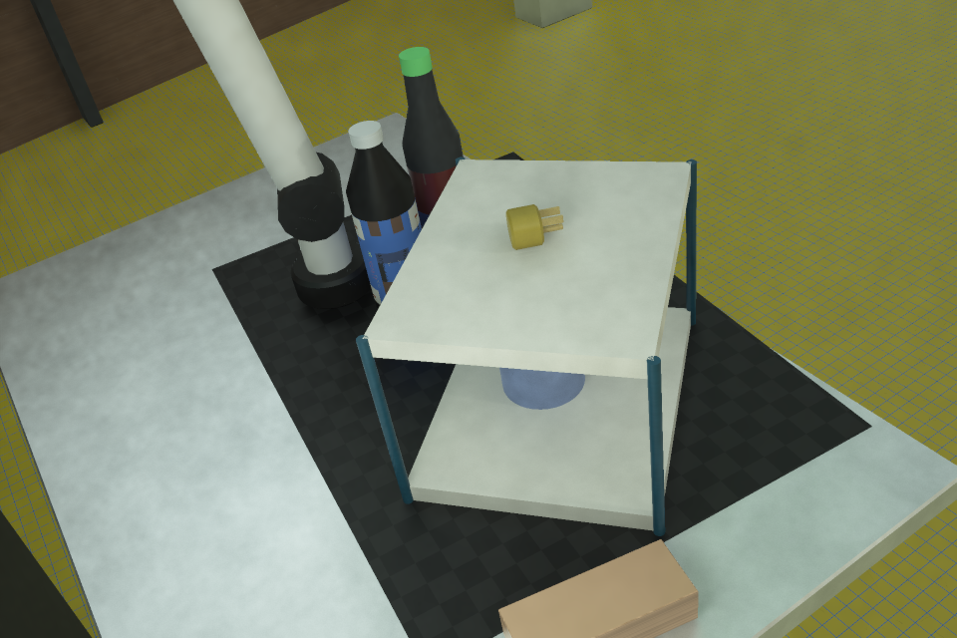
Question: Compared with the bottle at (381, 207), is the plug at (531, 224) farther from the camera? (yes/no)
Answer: No

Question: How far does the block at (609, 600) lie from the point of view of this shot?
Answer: 62.6 centimetres

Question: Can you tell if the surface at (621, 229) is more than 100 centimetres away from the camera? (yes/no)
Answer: No

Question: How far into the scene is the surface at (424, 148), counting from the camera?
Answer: 92.7 centimetres

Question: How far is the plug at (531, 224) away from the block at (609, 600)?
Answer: 27.3 centimetres

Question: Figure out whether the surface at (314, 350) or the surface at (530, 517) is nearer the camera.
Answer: The surface at (530, 517)

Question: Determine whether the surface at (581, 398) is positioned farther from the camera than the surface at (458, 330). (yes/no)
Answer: Yes

